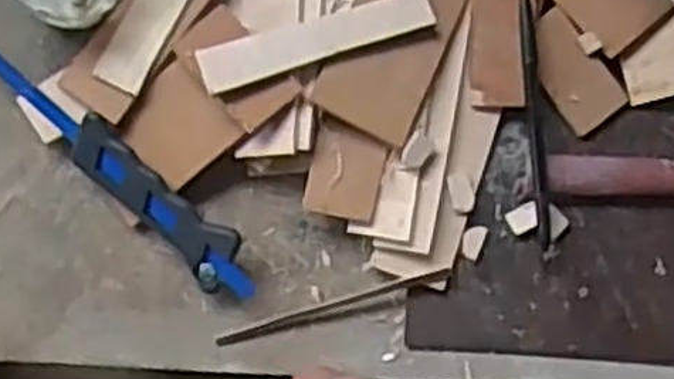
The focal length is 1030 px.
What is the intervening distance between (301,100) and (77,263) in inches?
6.57

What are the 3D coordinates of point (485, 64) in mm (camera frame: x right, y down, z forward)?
(89, -75, 609)

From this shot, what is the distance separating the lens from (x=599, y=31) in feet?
1.997

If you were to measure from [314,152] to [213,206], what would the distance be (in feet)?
0.233

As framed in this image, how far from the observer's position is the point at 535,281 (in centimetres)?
61.0

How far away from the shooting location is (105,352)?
607 mm

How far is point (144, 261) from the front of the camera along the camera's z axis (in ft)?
2.020

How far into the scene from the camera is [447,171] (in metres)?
0.611

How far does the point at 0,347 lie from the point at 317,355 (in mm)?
186

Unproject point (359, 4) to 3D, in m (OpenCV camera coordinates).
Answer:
(0.014, -0.110, 0.606)

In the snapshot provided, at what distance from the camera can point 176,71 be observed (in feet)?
1.961

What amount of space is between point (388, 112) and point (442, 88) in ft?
0.125

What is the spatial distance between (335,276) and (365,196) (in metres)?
0.053

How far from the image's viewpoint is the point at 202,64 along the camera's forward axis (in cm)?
58.0

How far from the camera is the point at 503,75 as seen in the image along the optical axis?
609 millimetres

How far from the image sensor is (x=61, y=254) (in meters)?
0.615

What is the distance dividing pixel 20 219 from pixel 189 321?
0.392ft

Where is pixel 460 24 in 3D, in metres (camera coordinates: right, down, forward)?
(0.074, -0.099, 0.609)
